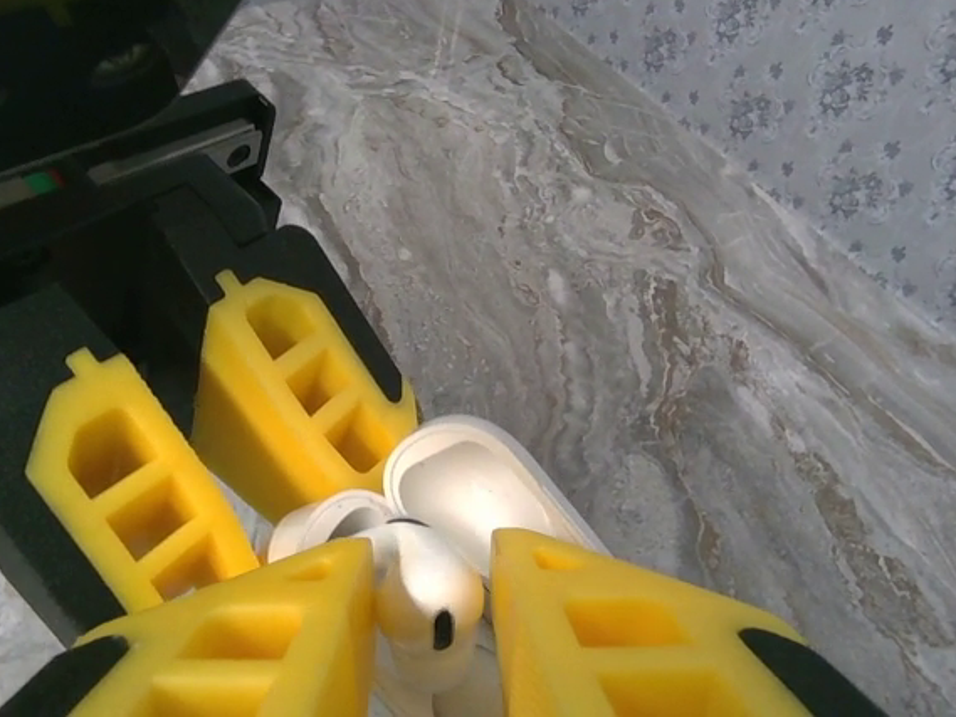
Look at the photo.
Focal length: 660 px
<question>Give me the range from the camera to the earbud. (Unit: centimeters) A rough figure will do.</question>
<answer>about 8 centimetres</answer>
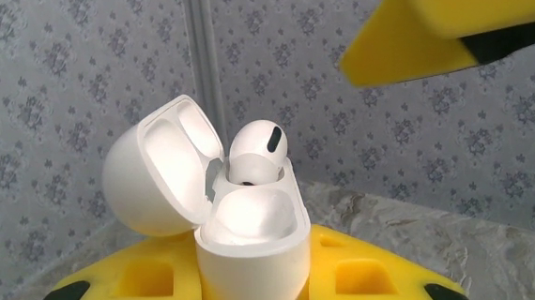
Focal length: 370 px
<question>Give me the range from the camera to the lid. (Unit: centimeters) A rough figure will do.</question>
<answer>about 7 centimetres</answer>
